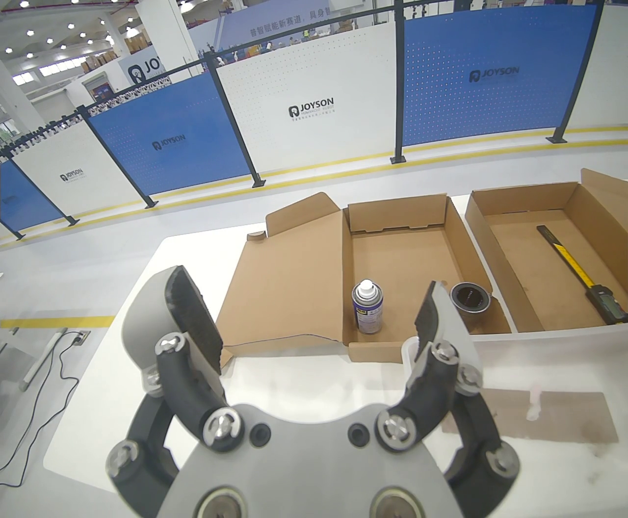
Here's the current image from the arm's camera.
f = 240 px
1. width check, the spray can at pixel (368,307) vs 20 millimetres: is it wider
Yes
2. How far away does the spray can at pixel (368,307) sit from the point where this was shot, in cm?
32.4 centimetres
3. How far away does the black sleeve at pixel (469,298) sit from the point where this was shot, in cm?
33.2 centimetres
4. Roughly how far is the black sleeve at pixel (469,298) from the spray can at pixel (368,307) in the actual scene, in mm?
150 millimetres
